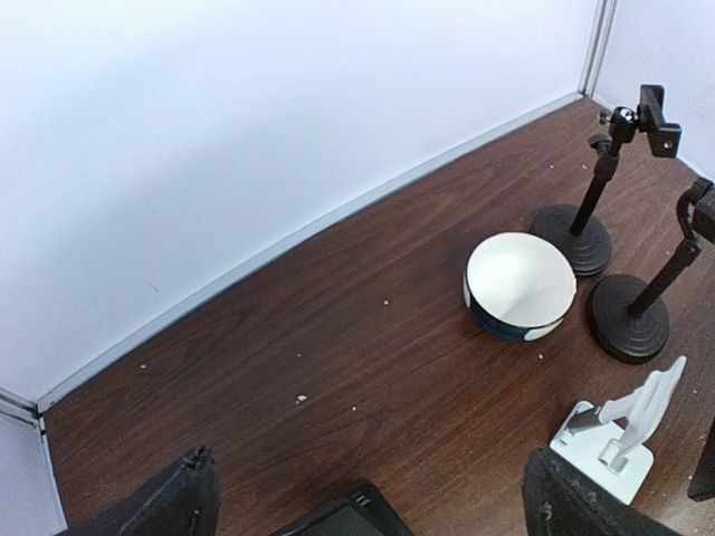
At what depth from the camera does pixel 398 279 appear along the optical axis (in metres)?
0.431

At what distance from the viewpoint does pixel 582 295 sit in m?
0.392

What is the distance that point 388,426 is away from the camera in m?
0.343

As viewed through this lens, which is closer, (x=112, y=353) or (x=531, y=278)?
(x=531, y=278)

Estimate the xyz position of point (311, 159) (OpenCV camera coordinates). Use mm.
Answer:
(-68, -146, 436)

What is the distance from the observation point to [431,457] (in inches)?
12.67

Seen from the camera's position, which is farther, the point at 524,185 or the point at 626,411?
the point at 524,185

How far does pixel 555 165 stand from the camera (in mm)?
512

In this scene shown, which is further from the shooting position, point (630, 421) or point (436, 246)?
point (436, 246)

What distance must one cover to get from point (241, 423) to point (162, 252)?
0.217 meters

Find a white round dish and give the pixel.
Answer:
[518,285]

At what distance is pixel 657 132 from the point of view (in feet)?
0.769

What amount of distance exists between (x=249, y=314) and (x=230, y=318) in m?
0.025

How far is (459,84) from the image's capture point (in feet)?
1.562

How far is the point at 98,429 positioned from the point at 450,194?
55.6cm

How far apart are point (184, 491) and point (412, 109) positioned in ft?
1.618

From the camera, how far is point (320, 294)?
432 mm

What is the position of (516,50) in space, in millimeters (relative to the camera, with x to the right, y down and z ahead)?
(234, -359, 483)
